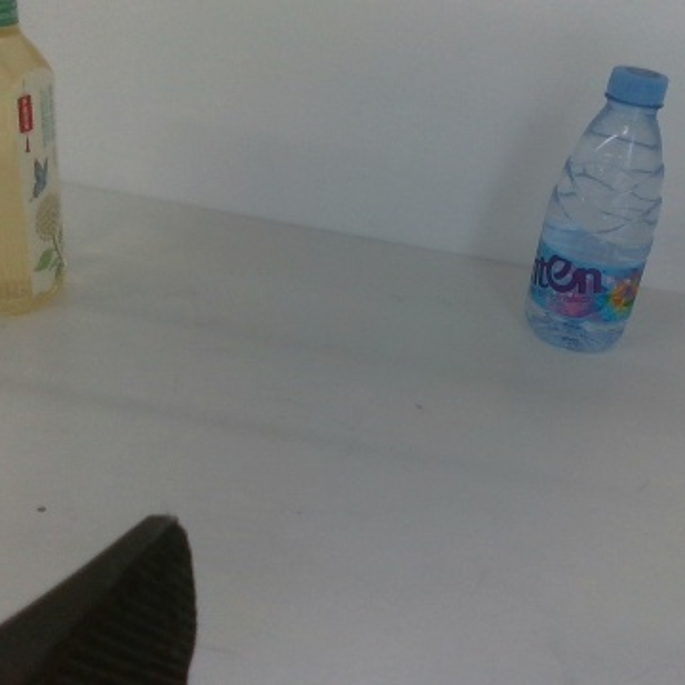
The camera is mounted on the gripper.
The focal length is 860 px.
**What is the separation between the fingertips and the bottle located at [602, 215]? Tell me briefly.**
About 40.8 centimetres.

